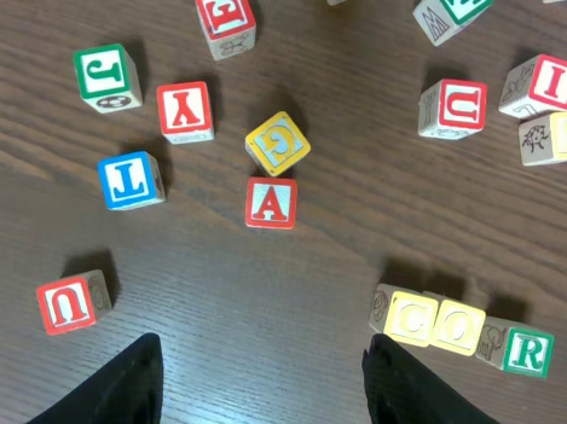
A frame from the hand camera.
Seen in the photo, is the red-lettered cube located at x=184, y=100 positioned left or right of the yellow-topped cube located at x=276, y=143?
[A] right [B] left
Answer: [B] left
I need the red-lettered cube located at x=184, y=100 at the pale yellow cube located at x=412, y=309. Do I move it left or right in the picture?
[A] left [B] right
Answer: [B] right
Up or down: where is the pale yellow cube located at x=412, y=309 in the image relative to the yellow-topped cube located at x=276, y=143?
[A] down [B] up
Answer: [A] down
